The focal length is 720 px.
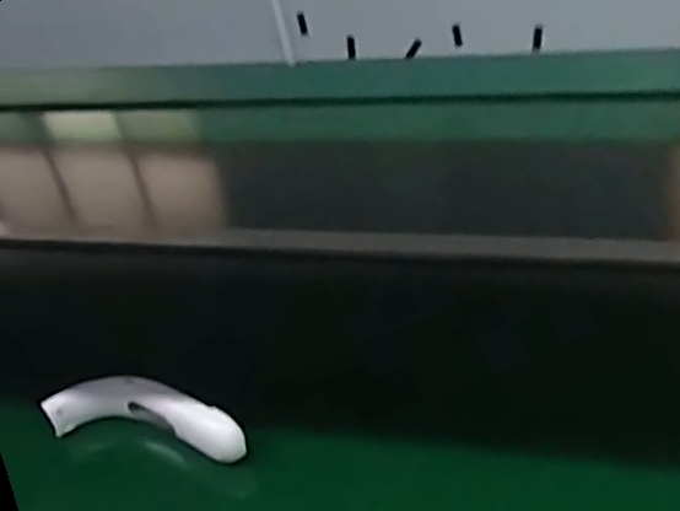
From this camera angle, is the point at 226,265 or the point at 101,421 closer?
the point at 101,421

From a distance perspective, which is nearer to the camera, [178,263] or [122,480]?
[122,480]

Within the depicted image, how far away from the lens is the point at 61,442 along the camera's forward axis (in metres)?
0.693

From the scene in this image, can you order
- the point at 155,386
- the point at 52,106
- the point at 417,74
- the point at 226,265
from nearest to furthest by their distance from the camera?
the point at 155,386 → the point at 226,265 → the point at 417,74 → the point at 52,106

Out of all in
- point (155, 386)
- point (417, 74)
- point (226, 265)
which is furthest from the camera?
point (417, 74)

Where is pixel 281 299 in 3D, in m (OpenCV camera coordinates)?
(-0.076, 0.057, 0.935)

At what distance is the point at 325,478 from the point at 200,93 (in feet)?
2.464

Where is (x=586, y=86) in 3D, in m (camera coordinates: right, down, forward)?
(0.389, -0.267, 1.141)

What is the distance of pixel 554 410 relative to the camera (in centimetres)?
98.3

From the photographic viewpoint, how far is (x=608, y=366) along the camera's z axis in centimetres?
95.7

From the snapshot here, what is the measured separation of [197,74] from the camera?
3.719 ft

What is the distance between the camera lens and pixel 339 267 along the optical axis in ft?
2.963

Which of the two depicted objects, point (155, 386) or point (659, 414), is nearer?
point (155, 386)

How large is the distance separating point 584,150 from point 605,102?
0.152m

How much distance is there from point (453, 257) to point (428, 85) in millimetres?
425

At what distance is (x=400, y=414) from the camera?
3.340 feet

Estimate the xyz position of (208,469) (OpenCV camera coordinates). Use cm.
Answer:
(-12.4, 20.1, 67.7)

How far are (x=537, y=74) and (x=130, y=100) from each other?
2.193 ft

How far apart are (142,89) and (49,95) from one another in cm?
18.1

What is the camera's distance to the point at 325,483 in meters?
0.675

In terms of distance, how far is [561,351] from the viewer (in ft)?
3.121

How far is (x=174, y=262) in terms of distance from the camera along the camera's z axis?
3.015 feet

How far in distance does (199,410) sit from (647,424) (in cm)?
65.7
